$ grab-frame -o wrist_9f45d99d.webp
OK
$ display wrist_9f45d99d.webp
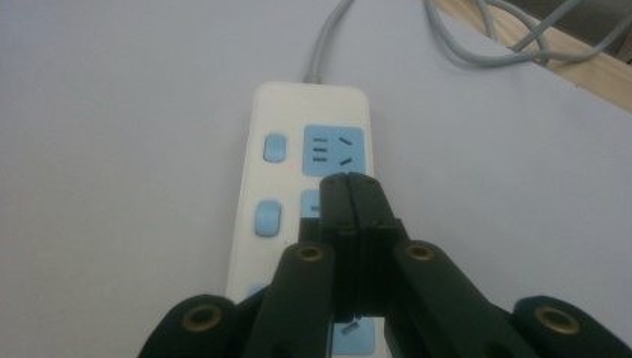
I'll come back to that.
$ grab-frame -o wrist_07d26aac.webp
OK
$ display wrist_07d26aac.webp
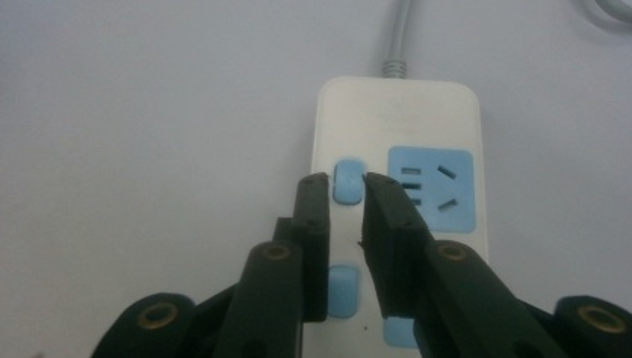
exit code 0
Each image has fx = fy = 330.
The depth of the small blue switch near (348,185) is 133 mm.
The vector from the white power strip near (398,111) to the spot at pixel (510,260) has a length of 87 mm.
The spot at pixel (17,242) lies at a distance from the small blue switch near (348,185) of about 166 mm.
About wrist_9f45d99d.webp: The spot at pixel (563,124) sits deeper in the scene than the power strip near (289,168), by 70 mm.
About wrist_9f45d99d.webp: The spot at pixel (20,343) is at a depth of 156 mm.
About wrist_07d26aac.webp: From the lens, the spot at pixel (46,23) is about 198 mm away.
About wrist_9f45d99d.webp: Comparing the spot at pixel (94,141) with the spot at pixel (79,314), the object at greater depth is the spot at pixel (94,141).
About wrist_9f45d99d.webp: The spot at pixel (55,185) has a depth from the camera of 193 mm.
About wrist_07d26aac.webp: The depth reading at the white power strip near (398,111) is 142 mm.
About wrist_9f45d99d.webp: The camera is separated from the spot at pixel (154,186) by 198 mm.
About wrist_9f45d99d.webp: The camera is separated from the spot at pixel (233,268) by 151 mm.
